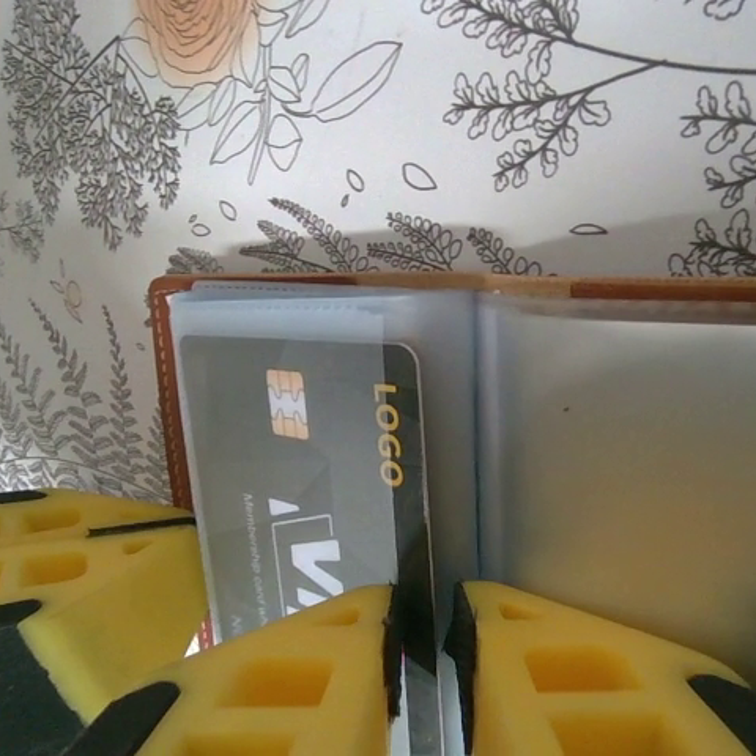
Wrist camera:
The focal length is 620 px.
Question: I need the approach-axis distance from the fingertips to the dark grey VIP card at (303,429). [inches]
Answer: Around 0.5 inches

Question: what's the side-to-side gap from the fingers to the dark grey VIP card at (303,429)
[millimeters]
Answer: Left 19 millimeters

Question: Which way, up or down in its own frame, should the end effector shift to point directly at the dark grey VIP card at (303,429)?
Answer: Up

